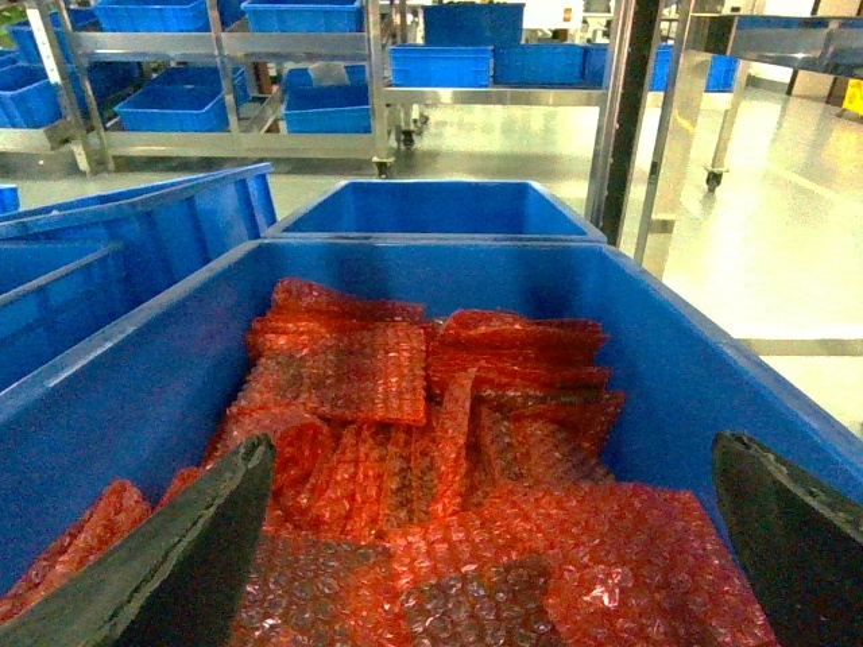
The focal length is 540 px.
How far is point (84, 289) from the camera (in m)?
0.477
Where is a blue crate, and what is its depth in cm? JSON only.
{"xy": [399, 209], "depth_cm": 98.5}
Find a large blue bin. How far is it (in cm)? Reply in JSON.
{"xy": [130, 405], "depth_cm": 29.9}
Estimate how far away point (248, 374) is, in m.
0.466
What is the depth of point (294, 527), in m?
0.269
